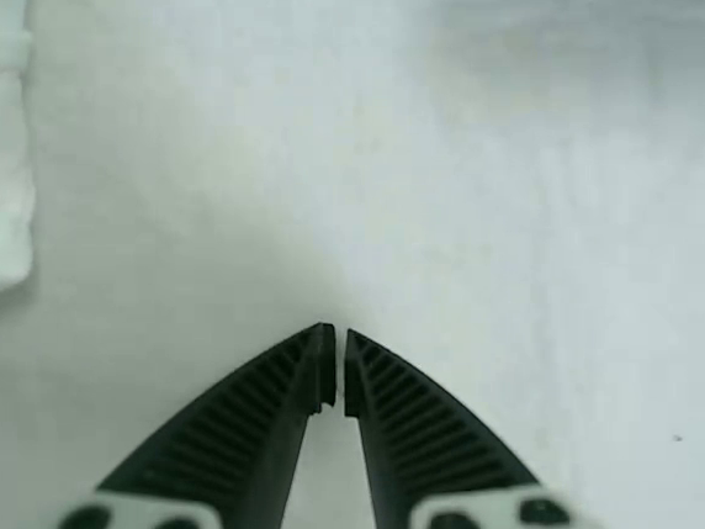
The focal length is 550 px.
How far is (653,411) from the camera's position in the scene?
0.123 meters

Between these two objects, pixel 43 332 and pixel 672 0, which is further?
pixel 43 332

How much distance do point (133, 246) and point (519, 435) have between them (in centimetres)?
9.6

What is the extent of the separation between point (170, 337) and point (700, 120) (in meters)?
0.122

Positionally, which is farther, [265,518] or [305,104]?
[305,104]

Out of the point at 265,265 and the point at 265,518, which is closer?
the point at 265,518

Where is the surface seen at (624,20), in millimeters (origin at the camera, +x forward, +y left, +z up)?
(110, -54, 49)

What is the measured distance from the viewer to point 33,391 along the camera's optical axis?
132 millimetres

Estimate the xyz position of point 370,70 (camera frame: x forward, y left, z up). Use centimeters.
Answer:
(11.5, -0.4, 4.0)

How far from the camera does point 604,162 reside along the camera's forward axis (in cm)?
11.5

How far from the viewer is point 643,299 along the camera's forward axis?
0.391ft

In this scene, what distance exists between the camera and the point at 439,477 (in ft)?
0.283

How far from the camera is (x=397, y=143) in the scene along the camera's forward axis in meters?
0.117

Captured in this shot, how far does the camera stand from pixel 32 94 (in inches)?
4.74

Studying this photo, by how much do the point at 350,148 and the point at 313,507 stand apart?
8.3cm

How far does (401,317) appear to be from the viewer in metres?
0.123

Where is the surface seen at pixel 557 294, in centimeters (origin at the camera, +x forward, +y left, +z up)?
(12.0, -4.5, -0.6)

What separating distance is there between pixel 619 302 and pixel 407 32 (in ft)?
0.239

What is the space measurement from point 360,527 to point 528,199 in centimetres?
8.5

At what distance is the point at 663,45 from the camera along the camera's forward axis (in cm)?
11.0
